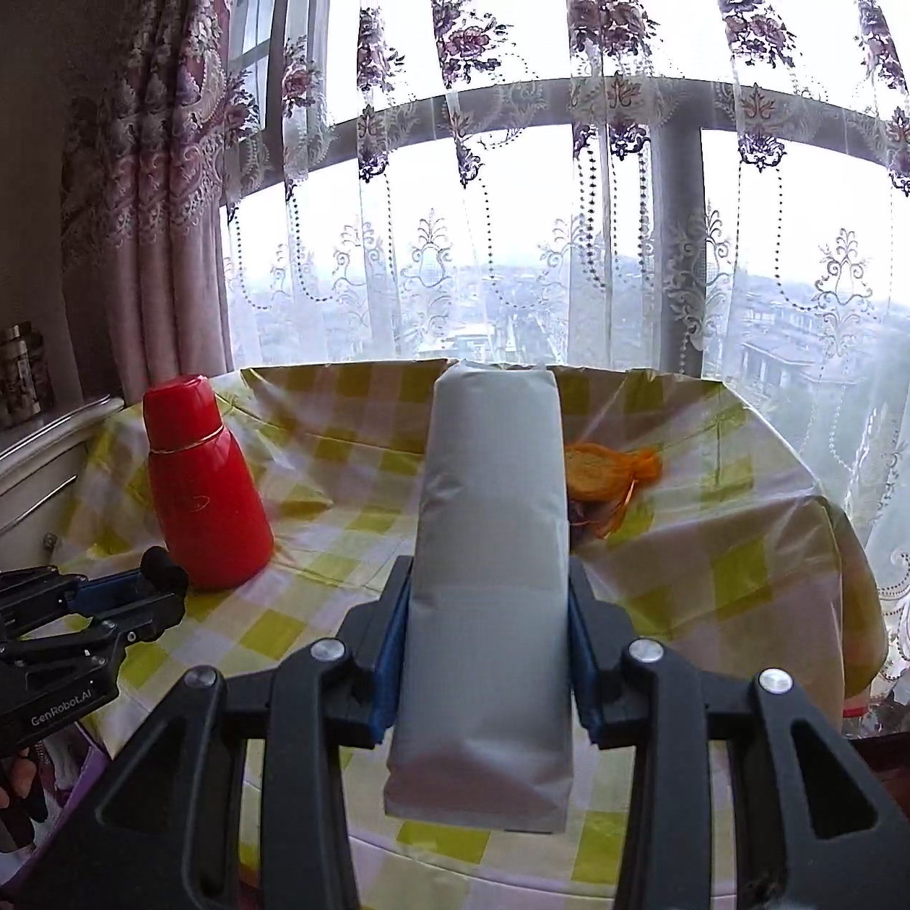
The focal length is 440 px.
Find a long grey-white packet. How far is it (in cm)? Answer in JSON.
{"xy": [480, 754], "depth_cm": 7.5}
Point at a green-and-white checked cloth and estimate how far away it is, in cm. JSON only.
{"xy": [729, 559], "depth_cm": 31.3}
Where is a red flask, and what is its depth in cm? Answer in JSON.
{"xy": [215, 526], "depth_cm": 40.5}
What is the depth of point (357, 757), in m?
0.258
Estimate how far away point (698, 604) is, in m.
0.327
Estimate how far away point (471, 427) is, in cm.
12.1
